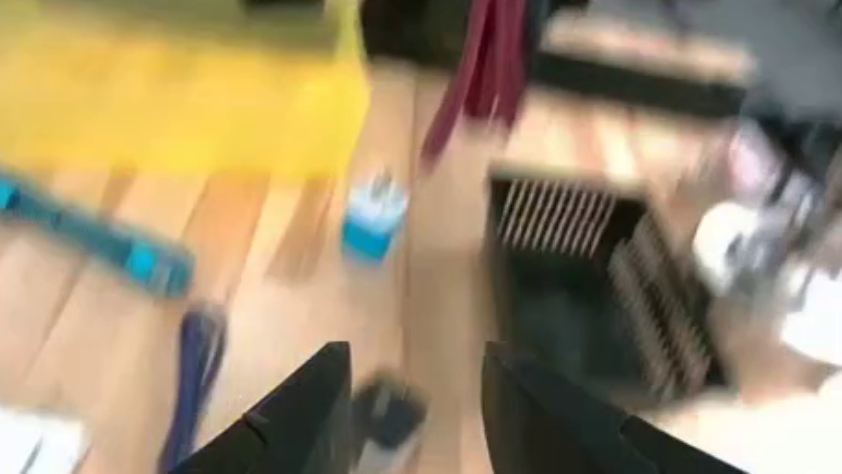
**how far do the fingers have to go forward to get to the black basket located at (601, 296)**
0.270 m

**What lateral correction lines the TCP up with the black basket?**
0.142 m to the right

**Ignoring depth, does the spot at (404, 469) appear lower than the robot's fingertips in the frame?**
yes

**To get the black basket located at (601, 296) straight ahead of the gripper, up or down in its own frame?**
down

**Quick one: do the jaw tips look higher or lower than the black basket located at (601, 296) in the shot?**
lower

